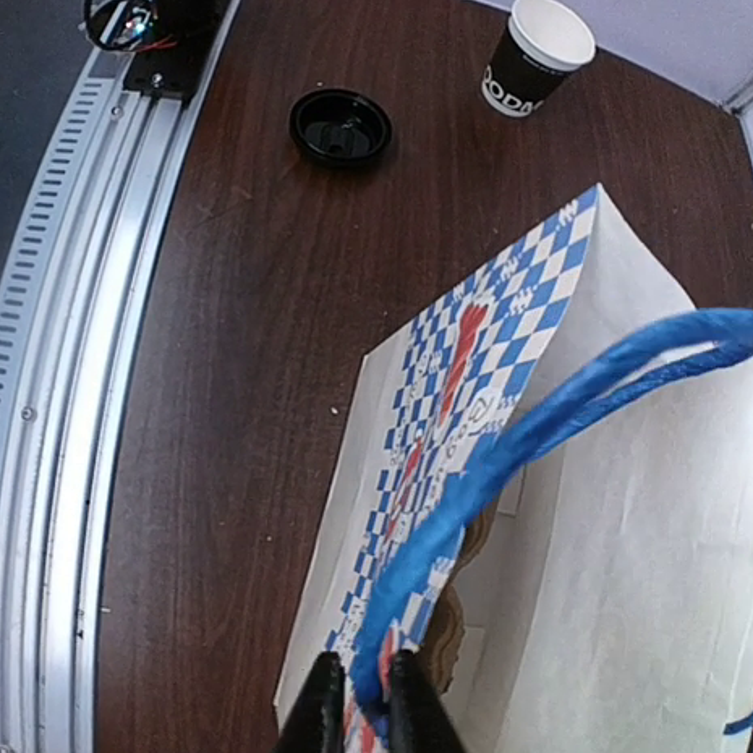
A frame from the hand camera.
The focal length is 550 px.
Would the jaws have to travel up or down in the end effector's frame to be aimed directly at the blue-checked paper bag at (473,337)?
Up

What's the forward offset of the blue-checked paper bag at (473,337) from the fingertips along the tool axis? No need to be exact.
131 mm

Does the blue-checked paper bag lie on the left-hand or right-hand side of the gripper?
Right

